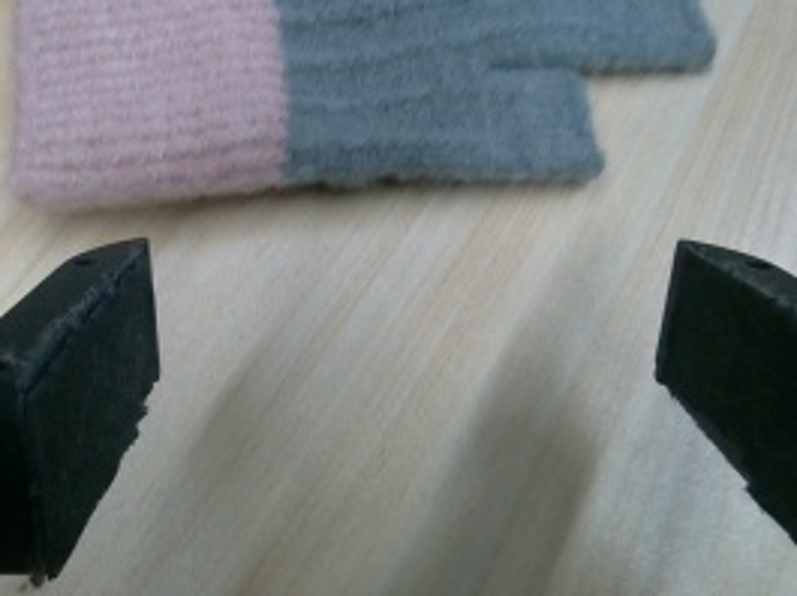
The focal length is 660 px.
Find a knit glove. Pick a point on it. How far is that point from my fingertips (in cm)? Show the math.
Where the fingertips would meet: pixel (407, 278), depth ≈ 11.4 cm
Knit glove: pixel (362, 34), depth ≈ 14.5 cm
Forward = object depth - fingertip depth = 14.5 - 11.4 = 3.1 cm
Right of the fingertips ≈ -0.7 cm
Down from the fingertips ≈ -5.2 cm
Distance = sqrt(forward^2 + right^2 + down^2) = sqrt(3.1^2 + (-0.7)^2 + (-5.2)^2) = 6.1 cm
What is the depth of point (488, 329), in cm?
12.5
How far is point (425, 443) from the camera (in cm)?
11.7
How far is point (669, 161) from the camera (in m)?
0.140
